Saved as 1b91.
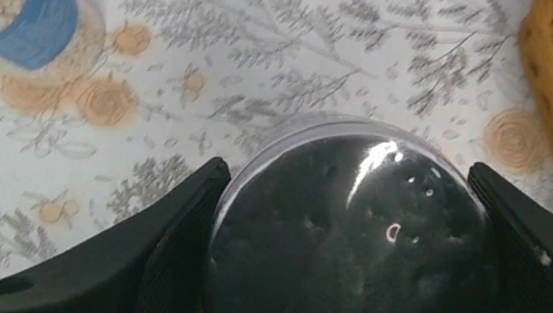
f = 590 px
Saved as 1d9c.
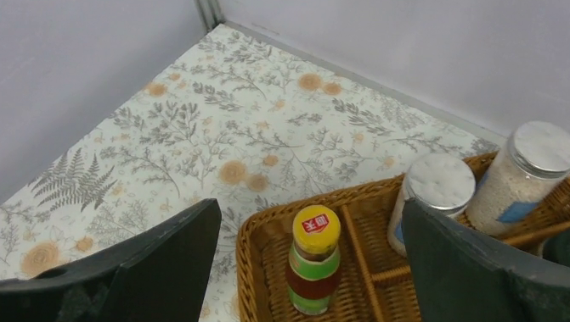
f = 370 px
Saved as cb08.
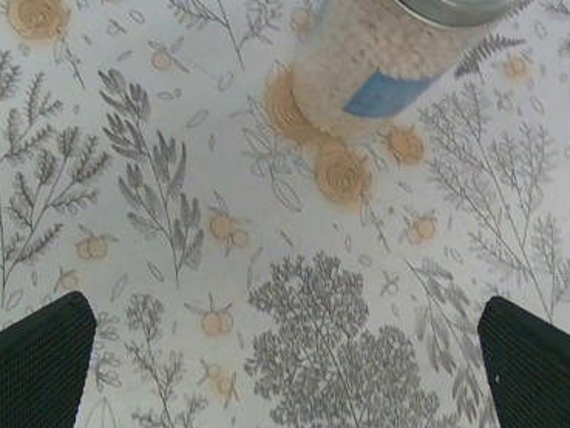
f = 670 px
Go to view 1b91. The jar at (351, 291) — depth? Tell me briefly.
Estimated at 109 mm.
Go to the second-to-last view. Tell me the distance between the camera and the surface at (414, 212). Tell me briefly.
The camera is 129 mm from the surface at (414, 212).
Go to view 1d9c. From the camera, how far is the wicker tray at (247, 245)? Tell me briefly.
I'd say 397 mm.
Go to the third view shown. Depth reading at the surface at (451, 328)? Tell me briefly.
342 mm.
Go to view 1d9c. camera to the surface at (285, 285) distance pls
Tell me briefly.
The camera is 424 mm from the surface at (285, 285).
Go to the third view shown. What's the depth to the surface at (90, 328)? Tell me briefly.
Depth: 153 mm.
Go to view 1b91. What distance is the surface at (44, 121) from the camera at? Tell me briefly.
It's roughly 355 mm from the lens.
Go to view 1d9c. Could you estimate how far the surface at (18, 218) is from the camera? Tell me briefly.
The surface at (18, 218) sits about 526 mm away.
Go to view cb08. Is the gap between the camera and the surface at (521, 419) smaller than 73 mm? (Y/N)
N
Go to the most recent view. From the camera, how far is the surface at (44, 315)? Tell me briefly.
Around 130 mm.
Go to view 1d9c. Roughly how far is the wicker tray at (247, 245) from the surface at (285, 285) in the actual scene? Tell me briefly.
I'd say 71 mm.
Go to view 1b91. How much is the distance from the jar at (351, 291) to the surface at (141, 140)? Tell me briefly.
Somewhere around 259 mm.
